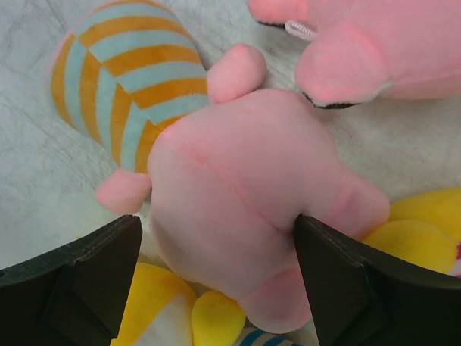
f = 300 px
Q: Sliding the pink toy located at 247,162 toward the yellow pink-striped toy located at 129,72? Push it right or left, as the camera sees it?
(a) right
(b) left
A: (b)
Q: If the pink toy located at 247,162 and the yellow pink-striped toy located at 129,72 swapped places, which one would move rightward in the picture, the pink toy located at 247,162 or the yellow pink-striped toy located at 129,72?
(a) the yellow pink-striped toy
(b) the pink toy
A: (a)
